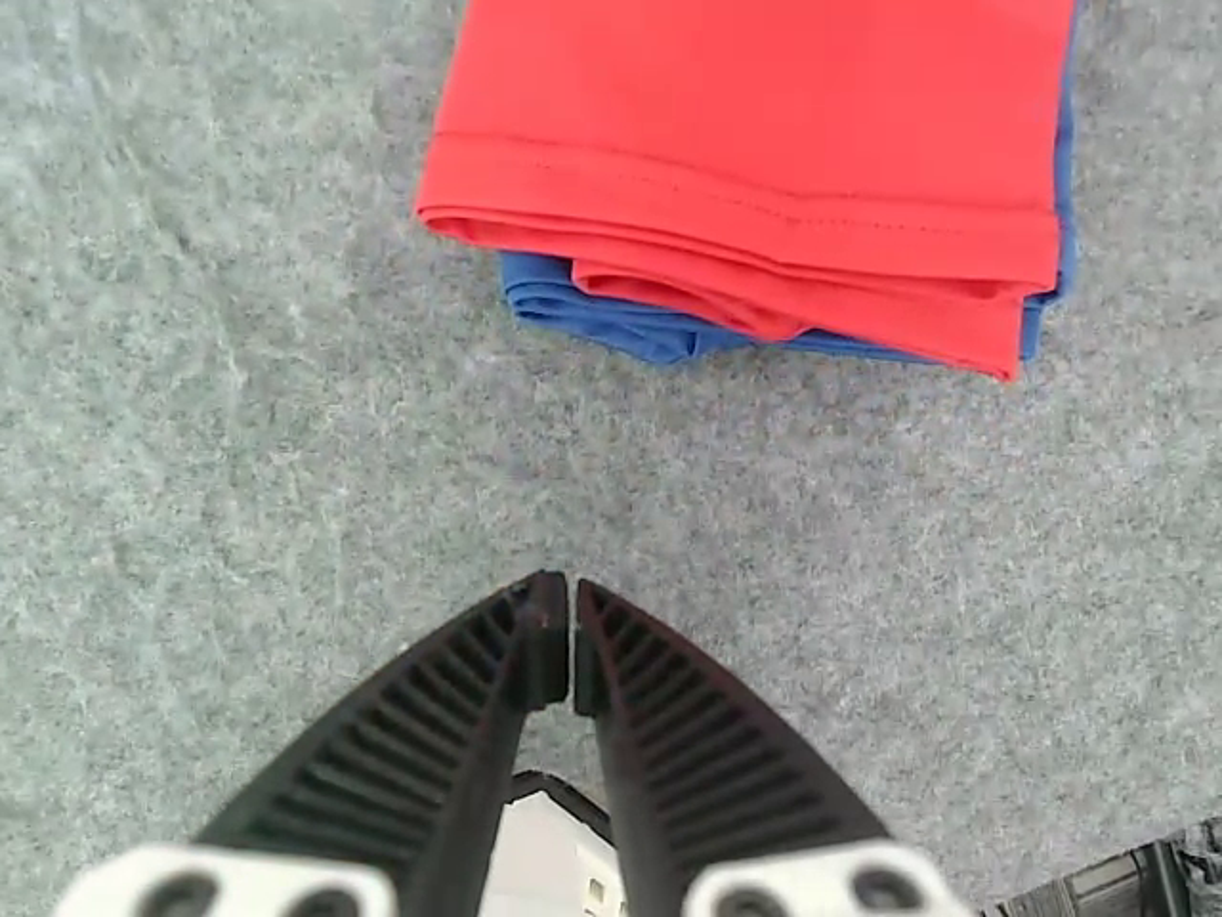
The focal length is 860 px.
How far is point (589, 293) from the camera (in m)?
0.205
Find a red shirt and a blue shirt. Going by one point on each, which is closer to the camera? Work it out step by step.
Red shirt: pixel (764, 115), depth ≈ 18.5 cm
Blue shirt: pixel (631, 331), depth ≈ 23.0 cm
Comparison: 18.5 < 23.0
Closer to the camera: red shirt
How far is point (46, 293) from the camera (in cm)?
23.2
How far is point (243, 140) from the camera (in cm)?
23.2
